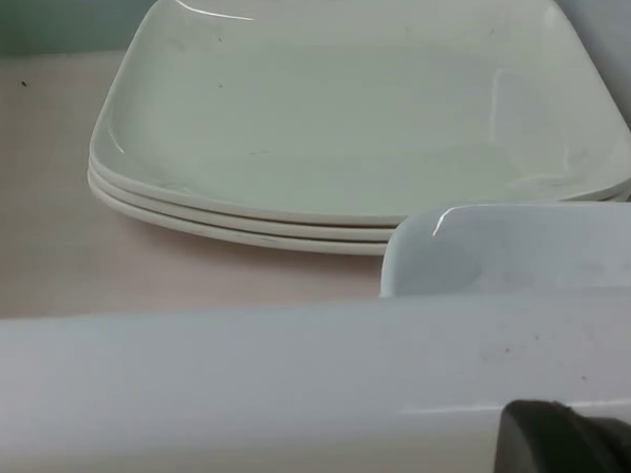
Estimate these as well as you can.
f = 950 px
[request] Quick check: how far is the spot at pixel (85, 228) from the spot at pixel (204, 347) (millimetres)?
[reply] 282 millimetres
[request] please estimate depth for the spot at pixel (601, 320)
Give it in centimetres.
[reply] 16.0 centimetres
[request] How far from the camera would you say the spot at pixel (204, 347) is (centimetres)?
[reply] 15.4 centimetres
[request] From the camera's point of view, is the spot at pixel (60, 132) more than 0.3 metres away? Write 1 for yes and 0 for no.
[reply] 1
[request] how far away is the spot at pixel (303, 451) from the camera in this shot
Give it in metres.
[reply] 0.147 metres
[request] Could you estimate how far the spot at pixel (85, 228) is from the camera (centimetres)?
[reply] 42.2 centimetres
